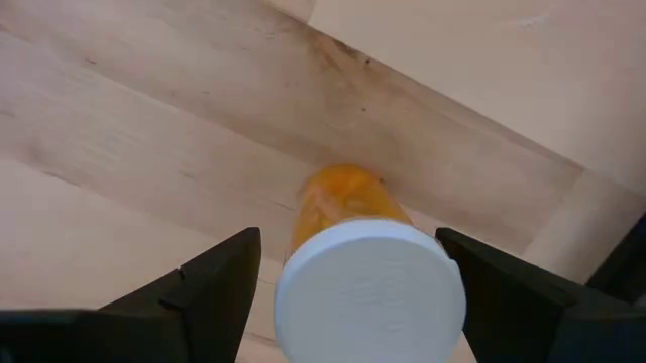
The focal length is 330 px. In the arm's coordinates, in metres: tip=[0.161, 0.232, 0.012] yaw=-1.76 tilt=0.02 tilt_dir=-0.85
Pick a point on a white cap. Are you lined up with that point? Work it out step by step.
White cap: at (370, 301)
Spot straight below the gripper: (351, 239)
Error right in the image ≈ 0.001 m
Error up in the image ≈ 0.004 m
Image right, in the arm's axes = (cos(yaw), sin(yaw)) = (cos(-1.76), sin(-1.76)) = (-0.188, -0.982)
Image up, in the arm's axes = (-sin(yaw), cos(yaw)) = (0.982, -0.188)
Move = error right × image right + error up × image up = 0.001 × (-0.188, -0.982) + 0.004 × (0.982, -0.188) = (0.004, -0.002) m
Target = tip + move = (0.161, 0.232) + (0.004, -0.002) = (0.165, 0.230) m
Length of the move = √(0.004² + (-0.002)²) = 0.004 m
Lined up (within 0.02 m)? 0.004 < 0.02, so yes
